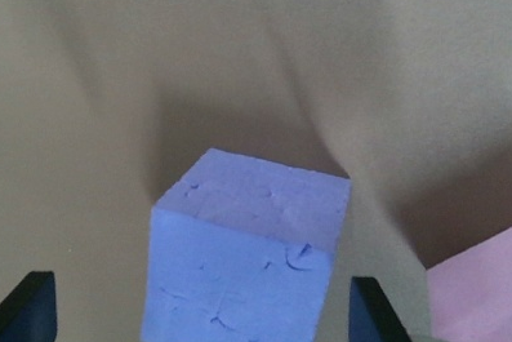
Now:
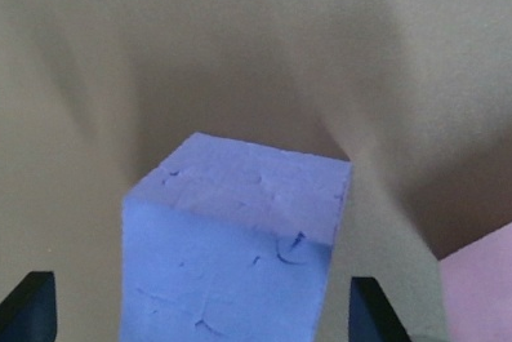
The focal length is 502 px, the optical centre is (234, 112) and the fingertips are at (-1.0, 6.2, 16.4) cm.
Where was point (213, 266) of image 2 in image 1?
[229, 269]
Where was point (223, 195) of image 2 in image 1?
[239, 207]
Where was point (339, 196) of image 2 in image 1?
[340, 211]
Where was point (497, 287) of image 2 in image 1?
[476, 294]
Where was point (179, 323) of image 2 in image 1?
[197, 319]
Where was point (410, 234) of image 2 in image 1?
[402, 245]
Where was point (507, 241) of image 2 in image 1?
[487, 254]
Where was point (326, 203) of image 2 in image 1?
[329, 216]
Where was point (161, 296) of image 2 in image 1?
[182, 295]
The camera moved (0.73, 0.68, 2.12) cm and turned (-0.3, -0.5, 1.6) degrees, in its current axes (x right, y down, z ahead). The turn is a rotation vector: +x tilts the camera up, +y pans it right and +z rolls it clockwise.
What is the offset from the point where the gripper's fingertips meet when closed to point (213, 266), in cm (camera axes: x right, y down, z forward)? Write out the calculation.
Same point in image 1: (229, 269)
Lens distortion: small
Without the rotation = (229, 269) rotated by (0.3, 0.5, -1.6) degrees = (238, 266)
Disparity in x = 238 − 213 = 25 px
Pixels from centre = 238 − 234 = 4 px
Depth = (focal length × move right − pixels from centre × move ahead) / disparity = (502 × 0.73 − 4 × 2.12) / 25 = (366.46 − 8.48) / 25 = 357.98 / 25 = 14.3 cm
Right of the camera = (x − centre x) × depth / focal length = (213 − 234) × 14.3 / 502 = -0.6 cm
Down from the camera = (y − centre y) × depth / focal length = (266 − 112) × 14.3 / 502 = 4.4 cm
From the fingertips = (right, down, depth) − fingertips = (-0.6, 4.4, 14.3) − (-1.0, 6.2, 16.4) = (0.4, -1.8, -2.1) cm
Between the fingers? no
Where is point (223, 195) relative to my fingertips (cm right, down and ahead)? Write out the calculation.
Same point in image 1: (239, 207)
Lens distortion: small
Without the rotation = (239, 207) rotated by (0.3, 0.5, -1.6) degrees = (246, 204)
Disparity in x = 246 − 223 = 23 px
Pixels from centre = 246 − 234 = 12 px
Depth = (focal length × move right − pixels from centre × move ahead) / disparity = (502 × 0.73 − 12 × 2.12) / 23 = (366.46 − 25.44) / 23 = 341.02 / 23 = 14.8 cm
Right of the camera = (x − centre x) × depth / focal length = (223 − 234) × 14.8 / 502 = -0.3 cm
Down from the camera = (y − centre y) × depth / focal length = (195 − 112) × 14.8 / 502 = 2.4 cm
From the fingertips = (right, down, depth) − fingertips = (-0.3, 2.4, 14.8) − (-1.0, 6.2, 16.4) = (0.7, -3.8, -1.6) cm
Between the fingers? no
